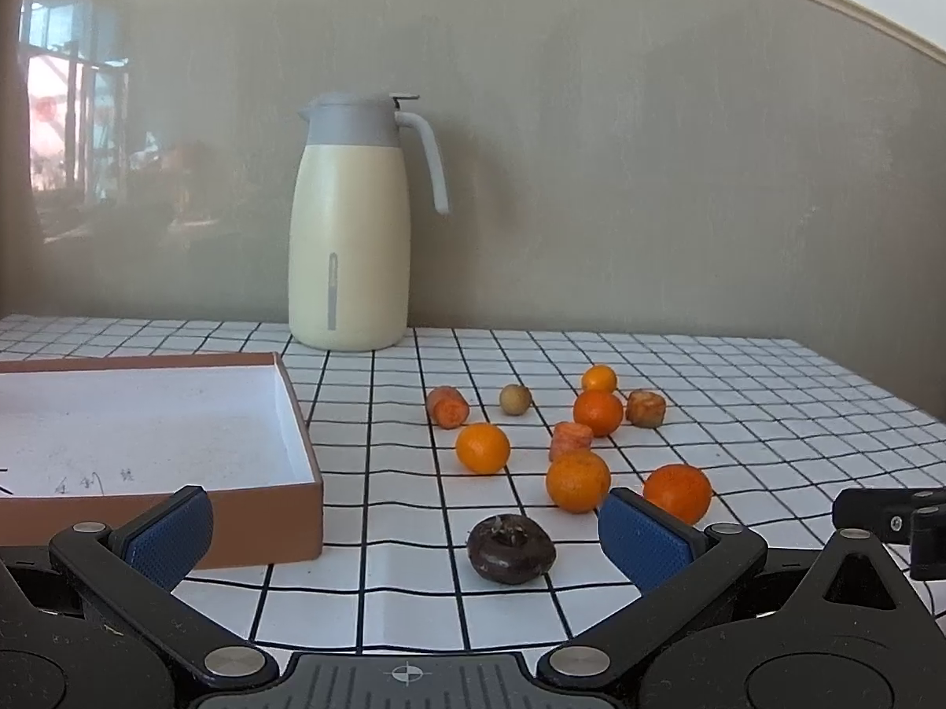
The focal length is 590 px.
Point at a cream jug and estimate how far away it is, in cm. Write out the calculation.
Location: (349, 217)
Opposite edges: (363, 349), (375, 94)
Size in pixels = √((375 - 363)² + (349 - 94)²) = 255 px
Physical size ≈ 26.5 cm
Distance from the camera = focal length · physical size / size in pixels = 590 · 26.5 / 255 = 61.3 cm
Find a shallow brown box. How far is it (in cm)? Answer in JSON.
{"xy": [21, 451], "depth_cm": 35.3}
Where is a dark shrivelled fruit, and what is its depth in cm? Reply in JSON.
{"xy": [510, 550], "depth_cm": 27.1}
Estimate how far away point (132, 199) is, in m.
0.698
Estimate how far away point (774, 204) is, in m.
0.719
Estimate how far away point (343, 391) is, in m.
0.519
